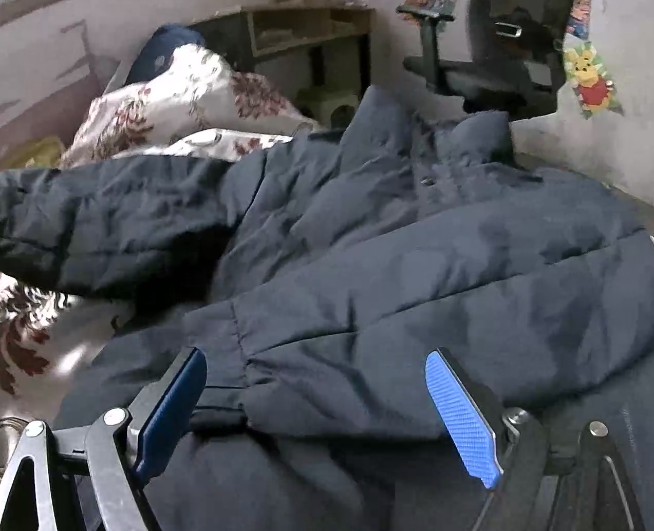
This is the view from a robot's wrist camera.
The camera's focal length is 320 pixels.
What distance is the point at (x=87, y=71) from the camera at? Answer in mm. 550 millimeters
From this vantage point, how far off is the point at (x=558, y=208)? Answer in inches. 9.3 inches
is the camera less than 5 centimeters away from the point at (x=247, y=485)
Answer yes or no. No
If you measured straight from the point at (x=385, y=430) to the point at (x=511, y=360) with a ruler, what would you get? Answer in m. 0.082 meters
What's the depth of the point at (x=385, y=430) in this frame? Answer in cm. 13.7 centimeters
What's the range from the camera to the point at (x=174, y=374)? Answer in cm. 8.6 centimeters
